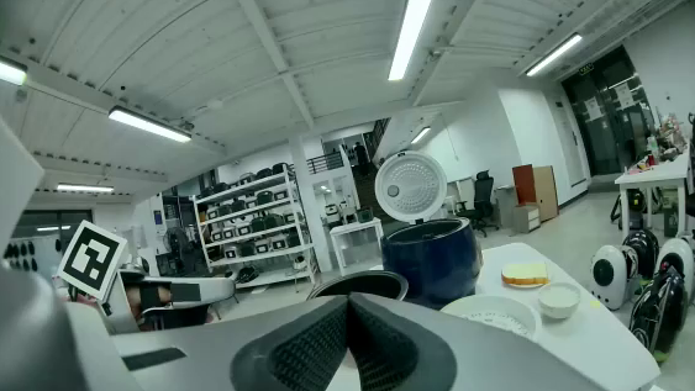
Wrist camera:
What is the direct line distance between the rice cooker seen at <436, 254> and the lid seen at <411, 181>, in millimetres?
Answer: My estimate is 350 millimetres.
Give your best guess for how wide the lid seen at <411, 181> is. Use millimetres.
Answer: Just about 269 millimetres.
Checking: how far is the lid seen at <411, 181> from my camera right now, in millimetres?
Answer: Somewhere near 696 millimetres.
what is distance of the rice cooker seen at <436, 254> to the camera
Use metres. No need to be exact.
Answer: It's roughly 0.41 metres from the lens.
